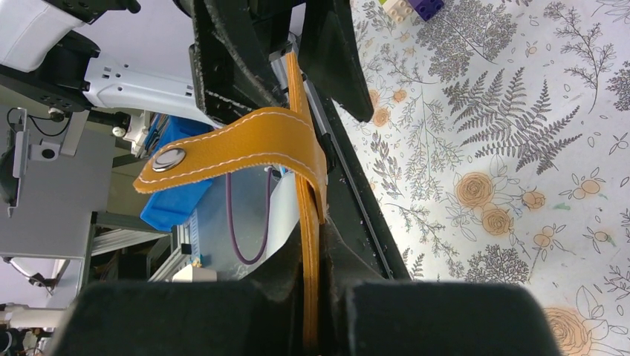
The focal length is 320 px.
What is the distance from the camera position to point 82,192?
2.150 meters

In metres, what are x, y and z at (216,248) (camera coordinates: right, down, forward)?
(-0.230, 0.152, 0.727)

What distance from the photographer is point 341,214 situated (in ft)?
1.571

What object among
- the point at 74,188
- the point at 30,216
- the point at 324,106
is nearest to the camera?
the point at 324,106

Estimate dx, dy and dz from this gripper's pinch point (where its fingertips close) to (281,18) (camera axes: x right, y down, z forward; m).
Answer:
(-0.025, -0.133, 0.075)

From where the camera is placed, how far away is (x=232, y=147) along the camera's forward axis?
8.4 cm

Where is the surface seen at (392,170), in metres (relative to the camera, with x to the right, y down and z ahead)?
(0.100, -0.014, 0.433)

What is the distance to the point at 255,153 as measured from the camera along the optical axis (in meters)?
0.081

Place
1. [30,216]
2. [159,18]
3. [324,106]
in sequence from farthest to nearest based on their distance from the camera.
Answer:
[30,216] → [159,18] → [324,106]

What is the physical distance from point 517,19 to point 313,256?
40.2 cm

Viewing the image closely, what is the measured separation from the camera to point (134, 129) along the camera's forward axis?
1.350 meters

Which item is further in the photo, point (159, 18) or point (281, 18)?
point (159, 18)

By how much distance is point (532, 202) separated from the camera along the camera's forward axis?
30.7 centimetres

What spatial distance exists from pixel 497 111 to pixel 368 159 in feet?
0.575

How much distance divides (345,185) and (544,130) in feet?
0.842

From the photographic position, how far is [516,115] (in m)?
0.334

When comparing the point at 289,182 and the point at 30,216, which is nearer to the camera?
the point at 289,182

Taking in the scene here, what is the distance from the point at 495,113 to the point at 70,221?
247.7 centimetres

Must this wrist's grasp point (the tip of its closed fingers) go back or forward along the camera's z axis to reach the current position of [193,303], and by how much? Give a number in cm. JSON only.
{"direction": "back", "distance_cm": 11.7}

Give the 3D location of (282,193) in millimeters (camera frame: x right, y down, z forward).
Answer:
(-64, 21, 582)

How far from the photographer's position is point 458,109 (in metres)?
0.384

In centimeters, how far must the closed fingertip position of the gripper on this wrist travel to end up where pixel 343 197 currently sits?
33.6

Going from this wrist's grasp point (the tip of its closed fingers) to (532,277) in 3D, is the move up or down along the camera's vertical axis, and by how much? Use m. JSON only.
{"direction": "down", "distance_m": 0.070}

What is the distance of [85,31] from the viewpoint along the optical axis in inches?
24.04

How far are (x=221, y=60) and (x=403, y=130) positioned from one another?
11.86 inches

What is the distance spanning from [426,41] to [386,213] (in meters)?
0.243

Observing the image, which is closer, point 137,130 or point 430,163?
point 430,163
